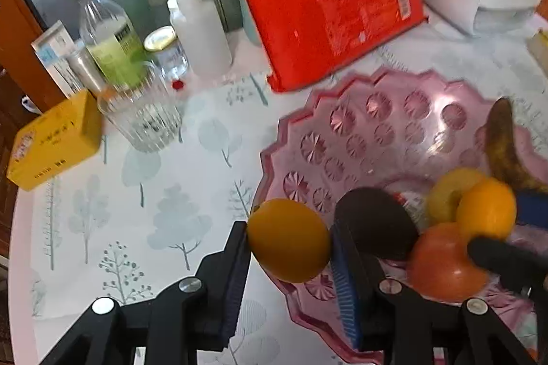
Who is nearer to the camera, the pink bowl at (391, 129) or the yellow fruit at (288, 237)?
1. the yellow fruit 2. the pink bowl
1
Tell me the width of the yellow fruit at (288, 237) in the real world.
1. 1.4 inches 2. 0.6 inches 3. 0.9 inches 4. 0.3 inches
1
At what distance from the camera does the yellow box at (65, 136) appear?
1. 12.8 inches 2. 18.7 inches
1
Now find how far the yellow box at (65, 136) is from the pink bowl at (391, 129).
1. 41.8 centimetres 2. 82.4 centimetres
1
